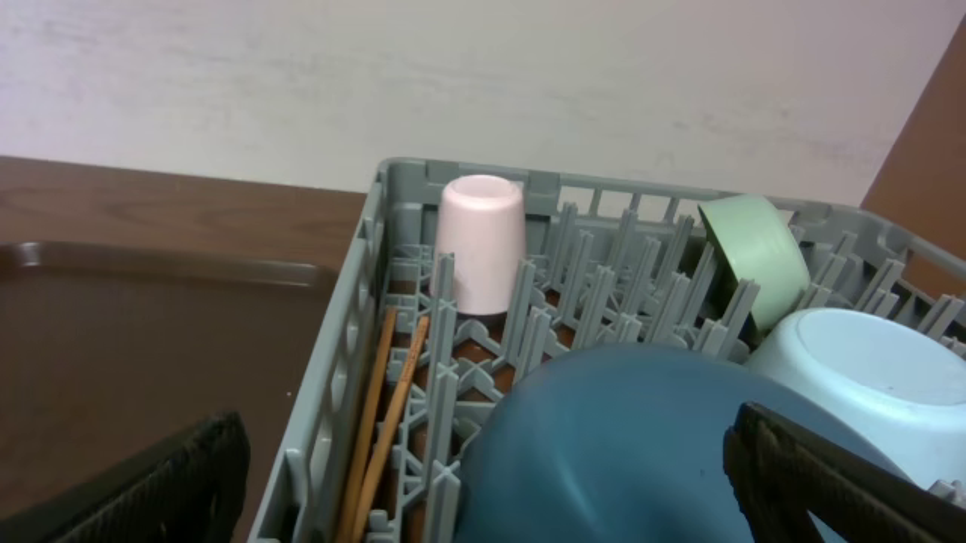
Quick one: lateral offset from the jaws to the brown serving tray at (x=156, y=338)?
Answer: left 22.8 cm
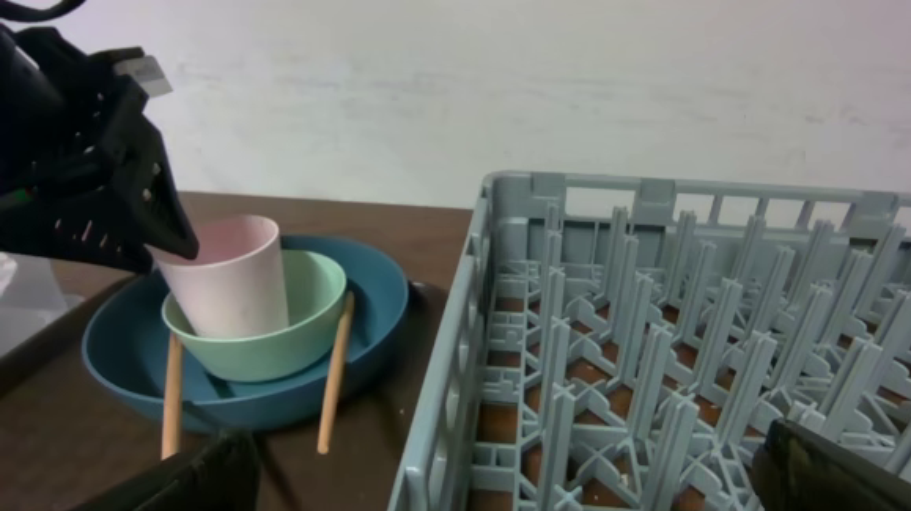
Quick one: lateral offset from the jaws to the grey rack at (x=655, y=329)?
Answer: right 8.1 cm
